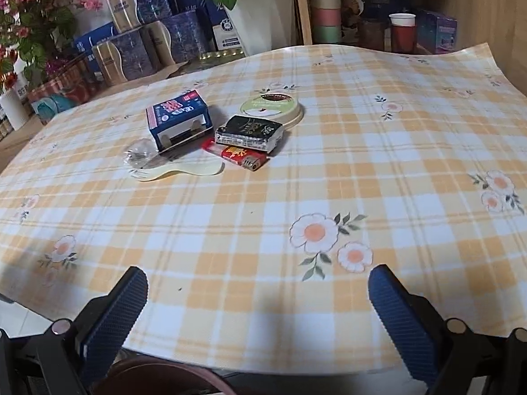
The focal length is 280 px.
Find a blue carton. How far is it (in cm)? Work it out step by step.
Position in the image: (178, 118)
Endpoints: (149, 132), (208, 109)
Span in pixels = √((208 − 149)² + (132 − 109)²) = 63 px
Physical span ≈ 7.9 cm
Depth = focal length × physical span / span in pixels = 280 × 7.9 / 63 = 35.1 cm
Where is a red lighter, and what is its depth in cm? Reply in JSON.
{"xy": [234, 155], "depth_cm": 29.4}
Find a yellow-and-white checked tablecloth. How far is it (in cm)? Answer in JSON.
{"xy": [348, 174], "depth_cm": 25.8}
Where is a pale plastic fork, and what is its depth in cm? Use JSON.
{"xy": [202, 167], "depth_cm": 30.3}
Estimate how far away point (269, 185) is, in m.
0.266
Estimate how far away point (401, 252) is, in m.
0.187
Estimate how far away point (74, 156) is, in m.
0.410
